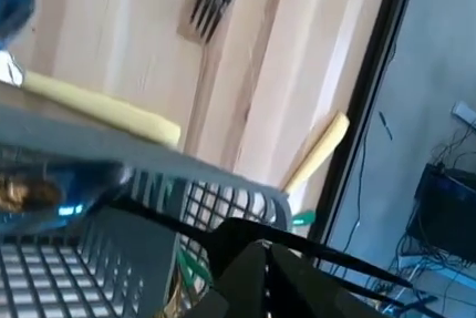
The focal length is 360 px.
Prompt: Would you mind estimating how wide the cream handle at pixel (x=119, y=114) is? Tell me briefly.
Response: roughly 18 millimeters

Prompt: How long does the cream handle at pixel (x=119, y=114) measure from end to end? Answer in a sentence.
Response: I make the cream handle at pixel (x=119, y=114) about 110 millimeters.

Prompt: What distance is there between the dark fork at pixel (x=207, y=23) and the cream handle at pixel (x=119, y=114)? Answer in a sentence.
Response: It's about 98 millimeters.

